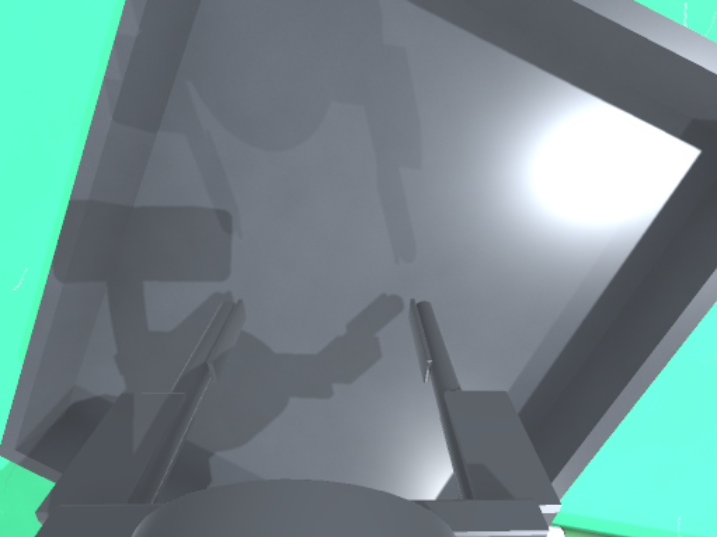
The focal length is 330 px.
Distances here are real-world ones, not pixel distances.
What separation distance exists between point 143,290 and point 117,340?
0.105 feet

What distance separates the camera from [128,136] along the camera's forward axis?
5.27 inches

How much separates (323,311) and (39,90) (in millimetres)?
166

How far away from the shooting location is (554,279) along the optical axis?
0.14 m

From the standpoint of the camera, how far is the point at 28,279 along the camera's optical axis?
0.17 meters

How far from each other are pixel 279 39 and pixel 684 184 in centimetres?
17.4

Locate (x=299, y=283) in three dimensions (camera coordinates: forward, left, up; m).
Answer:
(0.155, 0.028, -0.007)

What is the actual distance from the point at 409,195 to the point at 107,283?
6.03 inches

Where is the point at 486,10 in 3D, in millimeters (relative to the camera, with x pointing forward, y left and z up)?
(126, -49, 99)

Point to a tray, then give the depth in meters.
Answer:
(368, 211), 0.145 meters

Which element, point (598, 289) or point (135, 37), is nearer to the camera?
point (135, 37)

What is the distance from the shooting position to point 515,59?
0.424 feet

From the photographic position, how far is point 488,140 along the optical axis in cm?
13.6

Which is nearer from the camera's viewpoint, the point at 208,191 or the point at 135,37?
the point at 135,37

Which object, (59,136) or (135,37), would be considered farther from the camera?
(59,136)

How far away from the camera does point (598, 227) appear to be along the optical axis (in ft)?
0.45

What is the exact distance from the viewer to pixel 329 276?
0.15 m

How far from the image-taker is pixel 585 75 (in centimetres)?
12.8
